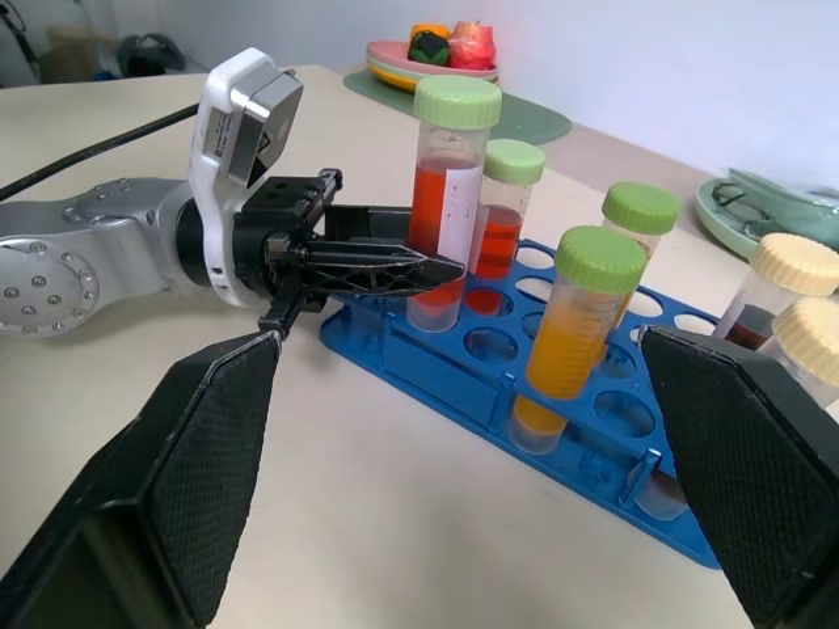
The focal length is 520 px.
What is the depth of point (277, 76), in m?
0.22
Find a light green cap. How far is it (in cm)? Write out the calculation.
Pixel: (462, 104)
Edges: (414, 97), (500, 107)
Size in pixels = √((500 − 414)² + (107 − 97)²) = 87 px
Actual size ≈ 3.5 cm
Distance = focal length × actual size / size in pixels = 520 × 3.5 / 87 = 20.9 cm
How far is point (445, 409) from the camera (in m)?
0.29
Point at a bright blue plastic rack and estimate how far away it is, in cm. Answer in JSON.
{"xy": [464, 372], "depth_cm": 26.6}
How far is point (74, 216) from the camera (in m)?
0.24
